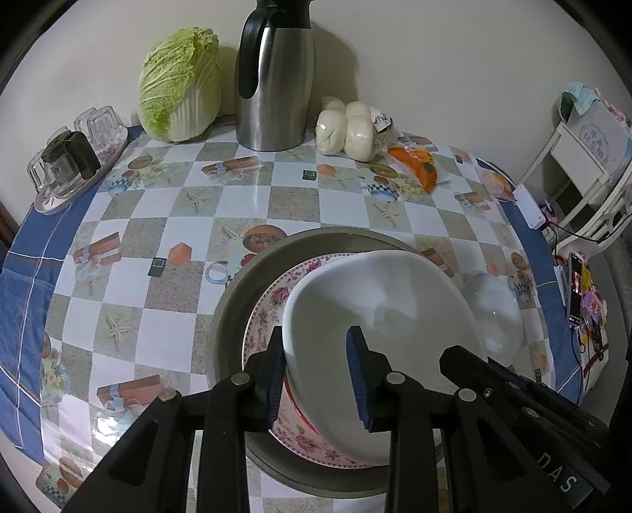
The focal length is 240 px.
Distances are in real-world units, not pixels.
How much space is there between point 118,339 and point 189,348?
0.298 ft

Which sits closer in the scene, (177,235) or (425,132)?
(177,235)

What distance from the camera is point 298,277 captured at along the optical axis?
0.206m

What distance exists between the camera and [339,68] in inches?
13.53

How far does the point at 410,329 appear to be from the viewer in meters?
0.141

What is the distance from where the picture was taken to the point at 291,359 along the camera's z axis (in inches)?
3.75

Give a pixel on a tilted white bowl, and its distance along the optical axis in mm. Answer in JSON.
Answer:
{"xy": [379, 299], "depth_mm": 140}

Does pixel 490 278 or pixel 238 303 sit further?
pixel 490 278

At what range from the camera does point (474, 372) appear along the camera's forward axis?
0.091 meters

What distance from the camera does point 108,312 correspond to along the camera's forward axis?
19.9 cm

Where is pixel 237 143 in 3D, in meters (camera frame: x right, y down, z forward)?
(-0.136, -0.222, 0.366)

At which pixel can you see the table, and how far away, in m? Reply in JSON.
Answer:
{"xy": [252, 201], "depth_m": 0.300}

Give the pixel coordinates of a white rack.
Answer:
(588, 158)

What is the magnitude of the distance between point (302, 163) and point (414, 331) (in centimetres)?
31.0

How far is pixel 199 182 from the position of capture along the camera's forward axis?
0.306 metres

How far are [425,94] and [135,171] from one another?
1.931ft

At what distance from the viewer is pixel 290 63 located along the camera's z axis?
246mm

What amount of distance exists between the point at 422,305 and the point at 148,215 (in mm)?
334

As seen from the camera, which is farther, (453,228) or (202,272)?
(453,228)

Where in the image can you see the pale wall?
(434, 59)

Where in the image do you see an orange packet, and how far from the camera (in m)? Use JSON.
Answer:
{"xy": [414, 165], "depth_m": 0.358}

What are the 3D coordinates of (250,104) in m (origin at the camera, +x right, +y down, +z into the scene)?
(-0.097, -0.251, 0.294)

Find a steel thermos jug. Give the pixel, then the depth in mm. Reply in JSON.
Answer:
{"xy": [273, 79], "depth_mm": 260}
